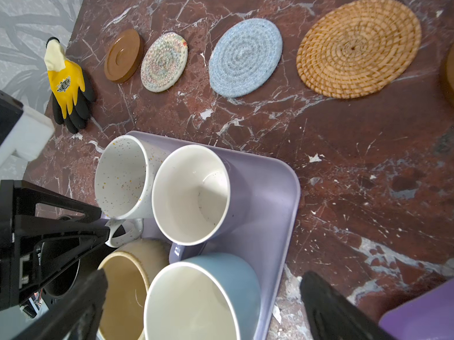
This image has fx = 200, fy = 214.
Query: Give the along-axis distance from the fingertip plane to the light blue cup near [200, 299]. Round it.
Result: Approximately 7cm.
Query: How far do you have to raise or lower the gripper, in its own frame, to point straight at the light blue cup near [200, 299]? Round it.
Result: 13cm down.
